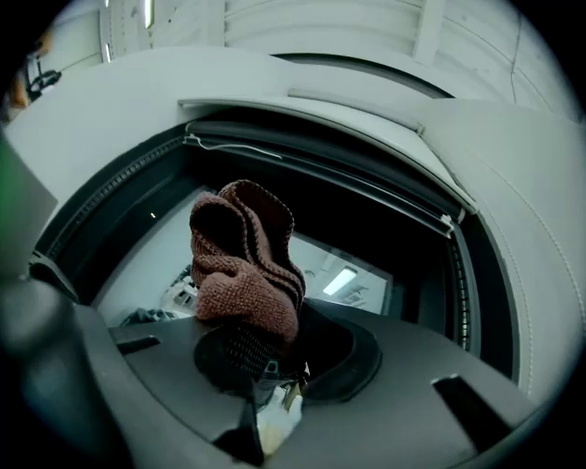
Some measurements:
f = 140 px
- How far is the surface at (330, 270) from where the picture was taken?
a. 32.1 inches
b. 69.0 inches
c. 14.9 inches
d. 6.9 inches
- c
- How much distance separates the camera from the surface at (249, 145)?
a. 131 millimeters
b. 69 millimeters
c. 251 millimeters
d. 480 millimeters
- c
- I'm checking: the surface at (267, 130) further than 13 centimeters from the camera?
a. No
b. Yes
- b
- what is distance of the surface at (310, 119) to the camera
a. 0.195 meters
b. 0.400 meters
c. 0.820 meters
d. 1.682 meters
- a
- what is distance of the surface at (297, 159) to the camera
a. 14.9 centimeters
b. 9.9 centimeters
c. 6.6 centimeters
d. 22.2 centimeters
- d
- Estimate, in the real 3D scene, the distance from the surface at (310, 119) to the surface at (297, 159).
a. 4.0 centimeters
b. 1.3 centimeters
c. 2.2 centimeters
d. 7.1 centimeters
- d
